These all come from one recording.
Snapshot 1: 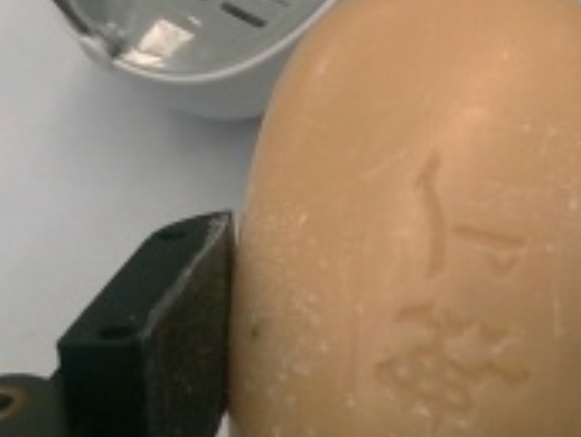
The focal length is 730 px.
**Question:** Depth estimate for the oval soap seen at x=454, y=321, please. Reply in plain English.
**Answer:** From where the picture was taken, the oval soap seen at x=454, y=321 is about 8.1 cm away.

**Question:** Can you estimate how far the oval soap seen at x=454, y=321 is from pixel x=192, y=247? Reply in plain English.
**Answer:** The distance of pixel x=192, y=247 from the oval soap seen at x=454, y=321 is about 3.5 cm.

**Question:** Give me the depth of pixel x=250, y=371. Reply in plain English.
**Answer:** Seen from the camera, pixel x=250, y=371 lies at a depth of 9.3 cm.

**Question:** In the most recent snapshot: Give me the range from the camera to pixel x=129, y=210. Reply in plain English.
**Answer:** The camera depth at pixel x=129, y=210 is 22.4 cm.

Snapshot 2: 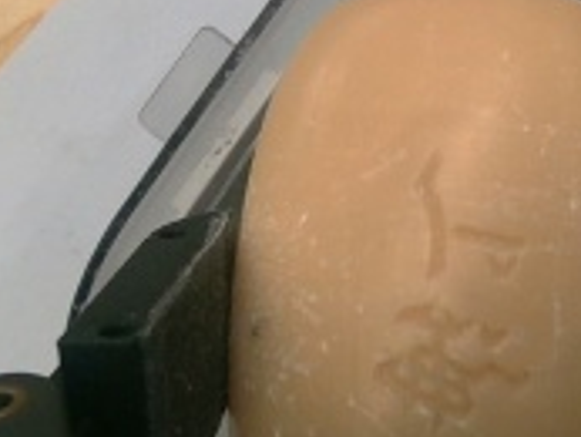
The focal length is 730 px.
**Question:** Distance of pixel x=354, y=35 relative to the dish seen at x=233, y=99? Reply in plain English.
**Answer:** Measured in 3D, the distance from the dish seen at x=233, y=99 to pixel x=354, y=35 is 3.4 cm.

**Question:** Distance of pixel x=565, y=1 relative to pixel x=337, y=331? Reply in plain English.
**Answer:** Taking depth into account, pixel x=337, y=331 and pixel x=565, y=1 are 5.7 cm apart.

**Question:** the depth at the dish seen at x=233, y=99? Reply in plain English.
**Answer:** From the viewpoint of this photo, the dish seen at x=233, y=99 is 12.8 cm away.

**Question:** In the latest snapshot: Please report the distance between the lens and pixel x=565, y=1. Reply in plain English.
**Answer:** Along the camera's viewing axis, pixel x=565, y=1 is 10.0 cm out.

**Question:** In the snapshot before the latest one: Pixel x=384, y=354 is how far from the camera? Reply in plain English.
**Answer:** In camera coordinates, pixel x=384, y=354 has a depth of 8.2 cm.

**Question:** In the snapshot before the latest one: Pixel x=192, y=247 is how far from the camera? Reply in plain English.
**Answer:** The range from the camera to pixel x=192, y=247 is 9.6 cm.

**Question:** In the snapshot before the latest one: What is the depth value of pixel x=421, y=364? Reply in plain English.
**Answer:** Pixel x=421, y=364 appears at a camera distance of 8.1 cm.

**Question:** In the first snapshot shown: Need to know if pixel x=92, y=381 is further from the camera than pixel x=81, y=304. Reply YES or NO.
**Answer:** NO.

